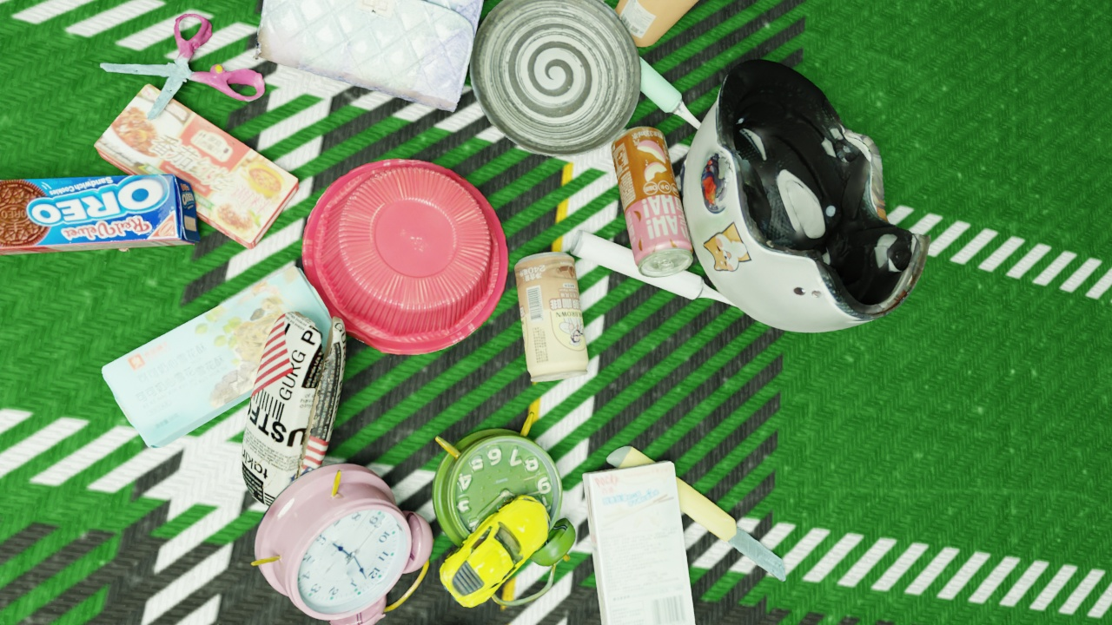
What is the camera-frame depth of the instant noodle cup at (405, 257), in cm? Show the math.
Edges: (302, 256), (507, 256)
True size across the view ≈ 18.8 cm
Size in pixels = 507 − 302 = 205 px
Focal length ≈ 800 px
Depth = focal length × true size / size in pixels = 800 × 18.8 / 205 = 73.4 cm
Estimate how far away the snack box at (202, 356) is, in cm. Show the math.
Edges: (123, 413), (322, 301)
True size across the view ≈ 19.2 cm
Size in pixels = √((322 − 123)² + (413 − 301)²) = 228 px
Depth = focal length × true size / size in pixels = 800 × 19.2 / 228 = 67.4 cm
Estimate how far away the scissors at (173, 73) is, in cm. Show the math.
Edges: (101, 64), (264, 91)
True size across the view ≈ 14.7 cm
Size in pixels = √((264 − 101)² + (91 − 64)²) = 165 px
Depth = focal length × true size / size in pixels = 800 × 14.7 / 165 = 71.3 cm
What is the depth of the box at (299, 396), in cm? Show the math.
Edges: (304, 316), (267, 506)
True size across the view ≈ 15.8 cm
Size in pixels = √((304 − 267)² + (506 − 316)²) = 194 px
Depth = focal length × true size / size in pixels = 800 × 15.8 / 194 = 65.2 cm
